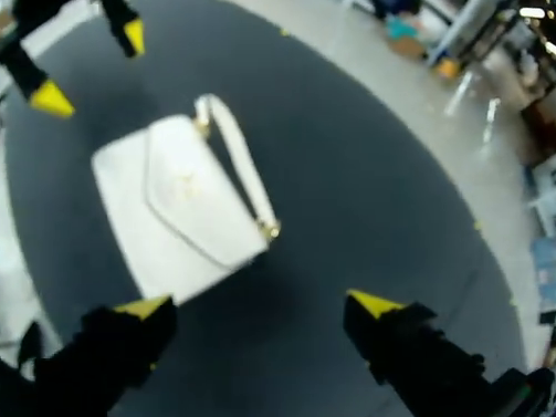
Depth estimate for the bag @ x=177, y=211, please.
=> 217 millimetres
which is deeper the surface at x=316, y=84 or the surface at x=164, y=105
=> The surface at x=316, y=84
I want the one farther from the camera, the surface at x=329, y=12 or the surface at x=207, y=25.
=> The surface at x=329, y=12
